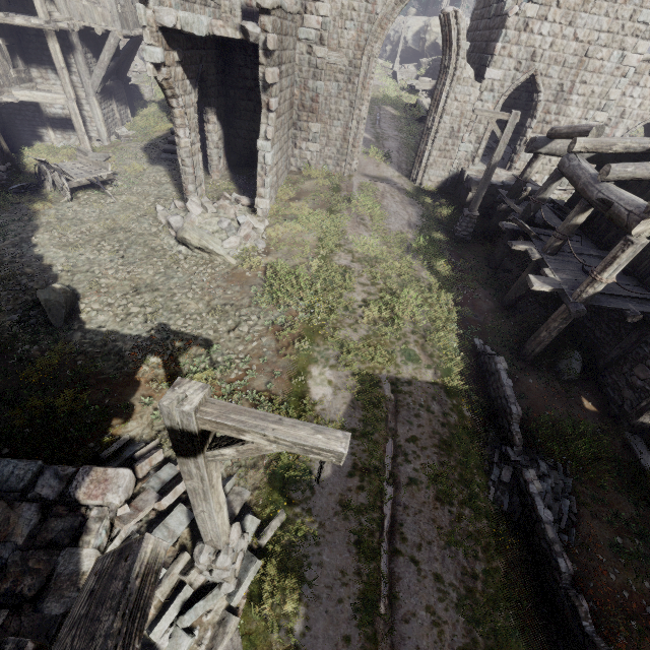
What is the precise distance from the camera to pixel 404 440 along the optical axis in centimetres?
760

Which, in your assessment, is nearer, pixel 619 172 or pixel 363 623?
pixel 363 623

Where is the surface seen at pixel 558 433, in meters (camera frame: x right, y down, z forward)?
(5.95, 2.76, 8.30)

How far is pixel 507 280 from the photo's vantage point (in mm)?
12664

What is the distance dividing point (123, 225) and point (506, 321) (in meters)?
14.6

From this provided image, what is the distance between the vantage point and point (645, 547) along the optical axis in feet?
22.0

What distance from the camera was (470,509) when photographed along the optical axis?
6.72 m

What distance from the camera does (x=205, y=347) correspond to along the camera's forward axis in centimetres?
888

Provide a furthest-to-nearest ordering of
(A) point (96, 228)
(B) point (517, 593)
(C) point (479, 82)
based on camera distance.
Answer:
(C) point (479, 82) > (A) point (96, 228) > (B) point (517, 593)

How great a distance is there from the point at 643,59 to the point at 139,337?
23.4 metres

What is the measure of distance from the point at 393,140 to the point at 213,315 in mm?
18614

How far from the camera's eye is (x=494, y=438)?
798 cm

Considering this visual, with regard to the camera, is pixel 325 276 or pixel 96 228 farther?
pixel 96 228

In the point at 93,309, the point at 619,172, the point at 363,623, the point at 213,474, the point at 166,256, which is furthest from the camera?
the point at 166,256

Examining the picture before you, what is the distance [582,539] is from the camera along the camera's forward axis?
6.67m

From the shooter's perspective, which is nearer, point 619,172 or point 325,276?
point 619,172

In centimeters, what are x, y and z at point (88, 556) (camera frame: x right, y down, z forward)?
(-346, 339, 476)

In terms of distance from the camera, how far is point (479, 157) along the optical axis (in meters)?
16.7

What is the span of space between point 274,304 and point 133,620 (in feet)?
30.6

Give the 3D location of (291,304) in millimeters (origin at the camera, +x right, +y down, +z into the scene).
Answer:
(-1053, -664, 10367)

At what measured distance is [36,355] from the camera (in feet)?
26.9

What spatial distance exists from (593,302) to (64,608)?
11.9m

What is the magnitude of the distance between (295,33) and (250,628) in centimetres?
1868
